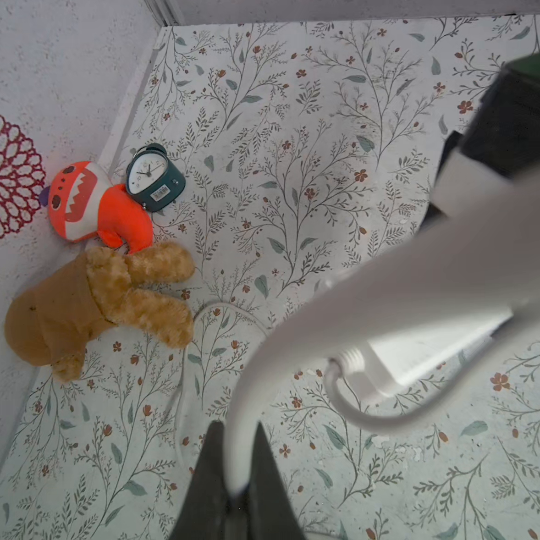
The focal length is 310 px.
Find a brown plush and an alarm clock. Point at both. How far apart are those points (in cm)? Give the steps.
Brown plush: pixel (88, 298), depth ≈ 42.6 cm
Alarm clock: pixel (156, 181), depth ≈ 49.3 cm
Gap across the image ≈ 18.2 cm
Depth gap = 49.3 - 42.6 = 6.7 cm
Straight-line distance = sqrt(gap across the image^2 + depth gap^2) = sqrt(18.2^2 + 6.7^2) = 19.4 cm
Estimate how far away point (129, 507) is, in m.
0.447
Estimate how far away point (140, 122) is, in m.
0.609
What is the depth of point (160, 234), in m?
0.535
